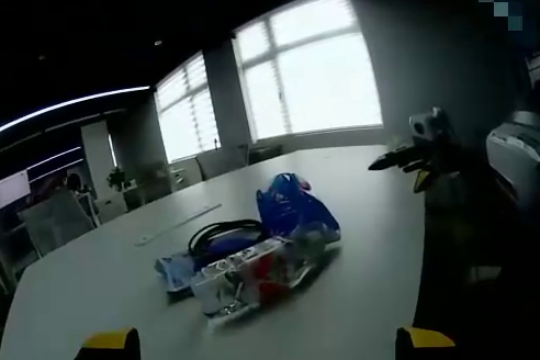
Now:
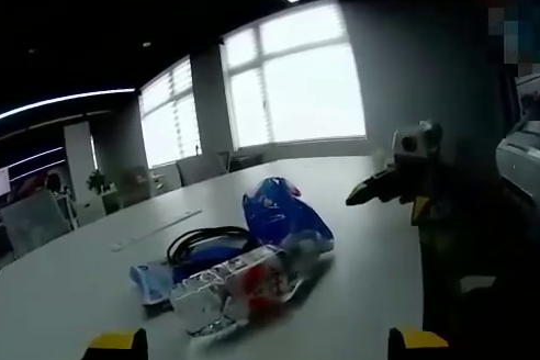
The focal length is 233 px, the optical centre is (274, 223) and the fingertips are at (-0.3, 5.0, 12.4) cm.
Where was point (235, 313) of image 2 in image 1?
[247, 296]
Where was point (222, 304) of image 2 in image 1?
[235, 289]
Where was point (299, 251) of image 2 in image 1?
[305, 242]
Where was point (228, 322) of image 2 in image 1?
[241, 304]
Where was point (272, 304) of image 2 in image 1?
[281, 289]
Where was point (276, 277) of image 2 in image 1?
[283, 265]
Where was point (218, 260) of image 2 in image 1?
[234, 251]
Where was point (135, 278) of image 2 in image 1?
[160, 269]
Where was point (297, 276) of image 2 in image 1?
[304, 264]
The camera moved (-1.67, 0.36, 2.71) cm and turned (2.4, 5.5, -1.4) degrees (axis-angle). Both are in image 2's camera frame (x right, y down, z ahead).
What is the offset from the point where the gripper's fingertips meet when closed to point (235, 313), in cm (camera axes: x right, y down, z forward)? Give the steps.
Same point in image 1: (247, 296)
Lens distortion: too large to triangulate
Depth by eye ≈ 20.4 cm
Right of the camera ≈ -3.6 cm
Down from the camera ≈ 8.3 cm
Offset = (right, down, depth) - fingertips = (-3.6, 8.3, 20.4) - (-0.3, 5.0, 12.4) = (-3.3, 3.3, 8.0) cm
Is that point where the fingertips would close? no
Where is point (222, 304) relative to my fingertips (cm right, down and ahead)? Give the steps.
Same point in image 1: (235, 289)
Lens distortion: too large to triangulate
Depth by eye ≈ 19.8 cm
Right of the camera ≈ -4.7 cm
Down from the camera ≈ 7.3 cm
Offset = (right, down, depth) - fingertips = (-4.7, 7.3, 19.8) - (-0.3, 5.0, 12.4) = (-4.4, 2.3, 7.4) cm
Is that point where the fingertips would close? no
